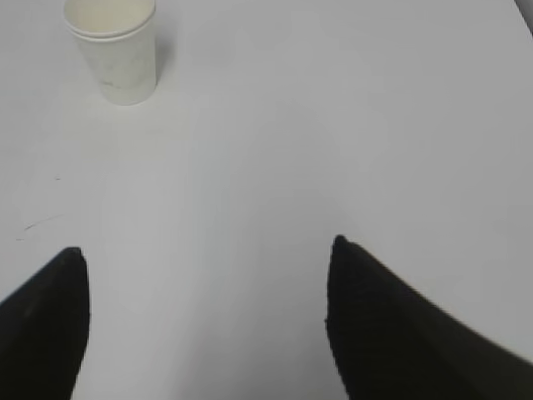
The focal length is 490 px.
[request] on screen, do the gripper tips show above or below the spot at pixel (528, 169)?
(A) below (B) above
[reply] (A) below
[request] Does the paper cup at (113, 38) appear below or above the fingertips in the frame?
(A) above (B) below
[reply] (A) above
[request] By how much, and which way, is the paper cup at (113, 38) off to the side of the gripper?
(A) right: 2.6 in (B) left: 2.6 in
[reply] (B) left: 2.6 in
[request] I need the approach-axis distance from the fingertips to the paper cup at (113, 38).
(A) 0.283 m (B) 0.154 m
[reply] (A) 0.283 m
